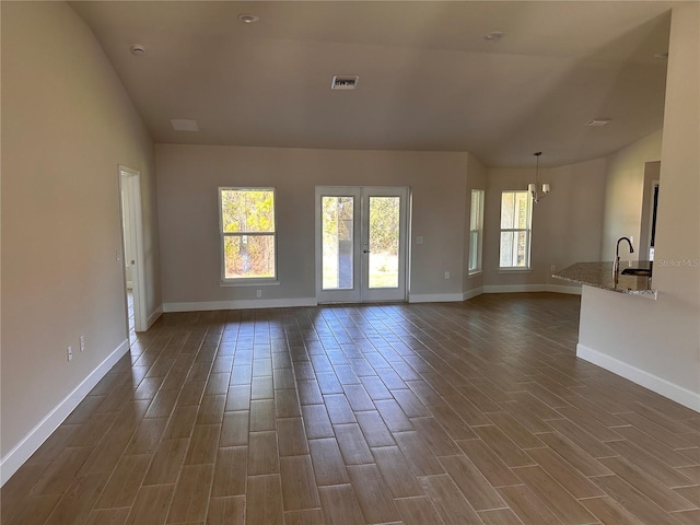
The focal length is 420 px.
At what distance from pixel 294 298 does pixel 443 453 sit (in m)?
4.39

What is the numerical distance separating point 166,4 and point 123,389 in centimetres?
308

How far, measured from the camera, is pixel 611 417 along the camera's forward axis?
119 inches

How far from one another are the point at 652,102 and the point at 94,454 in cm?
682

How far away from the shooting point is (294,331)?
206 inches

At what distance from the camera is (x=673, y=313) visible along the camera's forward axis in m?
3.29

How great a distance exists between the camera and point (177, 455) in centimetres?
254

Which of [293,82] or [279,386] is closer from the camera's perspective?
[279,386]

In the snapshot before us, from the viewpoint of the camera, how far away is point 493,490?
2.22m

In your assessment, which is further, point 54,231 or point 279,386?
point 279,386

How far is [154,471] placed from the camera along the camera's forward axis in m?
2.38

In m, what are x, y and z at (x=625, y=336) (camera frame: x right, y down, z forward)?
(2.44, 0.65, 3.76)

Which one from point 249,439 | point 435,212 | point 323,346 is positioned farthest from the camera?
point 435,212

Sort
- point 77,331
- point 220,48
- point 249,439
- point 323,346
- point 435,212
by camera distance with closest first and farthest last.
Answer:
point 249,439 → point 77,331 → point 220,48 → point 323,346 → point 435,212

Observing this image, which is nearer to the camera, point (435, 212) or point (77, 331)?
point (77, 331)

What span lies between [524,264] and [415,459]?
6509mm

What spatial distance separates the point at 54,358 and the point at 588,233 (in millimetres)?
8008

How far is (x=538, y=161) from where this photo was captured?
7504 mm

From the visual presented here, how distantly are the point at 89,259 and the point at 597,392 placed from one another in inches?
172

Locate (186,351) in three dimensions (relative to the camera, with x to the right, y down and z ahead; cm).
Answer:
(-173, 94, 449)

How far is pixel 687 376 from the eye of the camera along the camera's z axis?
3.19 meters

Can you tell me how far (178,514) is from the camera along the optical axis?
6.68 feet

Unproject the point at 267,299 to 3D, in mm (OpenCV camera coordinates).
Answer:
(-1282, 569, 6586)
